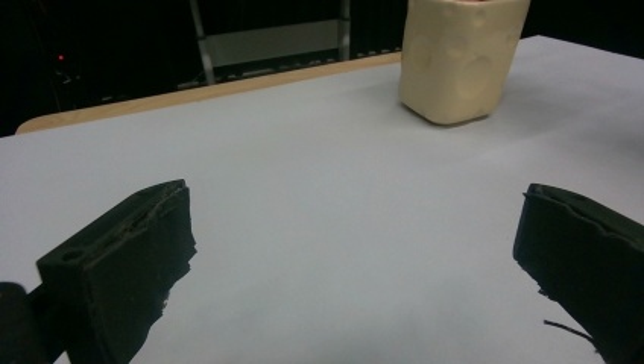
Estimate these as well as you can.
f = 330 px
- Where in the image do you see the cup, and how far from the camera (in inches)? Answer "none" if you can't see it.
- (459, 58), 11.0 inches
- what's the real distance the surface at (400, 21) to the surface at (189, 332)
Give it in inches. Reply in plain English.
- I'd say 83.2 inches.
